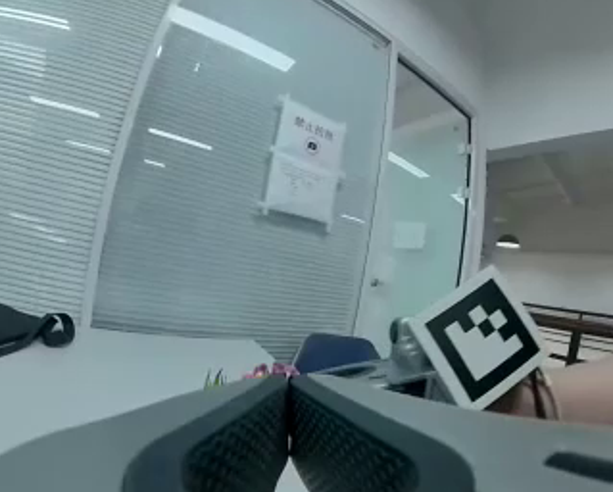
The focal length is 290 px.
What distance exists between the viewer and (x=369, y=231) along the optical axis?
1.32 metres

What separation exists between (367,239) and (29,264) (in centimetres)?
129.7

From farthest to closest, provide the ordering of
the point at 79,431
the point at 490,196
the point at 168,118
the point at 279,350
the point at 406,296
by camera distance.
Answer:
the point at 490,196 → the point at 406,296 → the point at 279,350 → the point at 168,118 → the point at 79,431

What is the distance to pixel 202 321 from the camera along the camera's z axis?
0.95 metres

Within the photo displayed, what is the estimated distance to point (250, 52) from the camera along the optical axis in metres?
0.99

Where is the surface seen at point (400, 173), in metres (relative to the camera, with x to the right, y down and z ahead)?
(0.501, -0.379, 1.485)

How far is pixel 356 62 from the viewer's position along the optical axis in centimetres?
126.1

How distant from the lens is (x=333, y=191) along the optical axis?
1.21 meters

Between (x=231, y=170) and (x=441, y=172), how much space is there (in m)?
1.34

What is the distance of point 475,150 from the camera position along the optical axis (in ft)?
6.09

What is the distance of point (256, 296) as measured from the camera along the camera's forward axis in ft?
3.45

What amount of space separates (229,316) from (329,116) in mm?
916

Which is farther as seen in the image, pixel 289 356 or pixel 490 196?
pixel 490 196

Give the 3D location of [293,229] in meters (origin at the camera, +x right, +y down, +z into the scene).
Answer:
(-0.052, -0.064, 1.120)

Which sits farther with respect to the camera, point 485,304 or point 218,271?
point 218,271

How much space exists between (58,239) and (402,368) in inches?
37.71

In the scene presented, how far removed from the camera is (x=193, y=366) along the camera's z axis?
691 millimetres

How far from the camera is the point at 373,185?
1334mm

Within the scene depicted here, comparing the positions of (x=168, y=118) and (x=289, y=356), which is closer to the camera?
(x=168, y=118)

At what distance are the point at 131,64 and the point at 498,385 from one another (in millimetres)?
1150

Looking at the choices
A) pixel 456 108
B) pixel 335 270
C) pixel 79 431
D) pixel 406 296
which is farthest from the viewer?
pixel 456 108

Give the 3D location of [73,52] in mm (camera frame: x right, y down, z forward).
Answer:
(-742, -630, 658)

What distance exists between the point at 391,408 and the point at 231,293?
97.7 centimetres
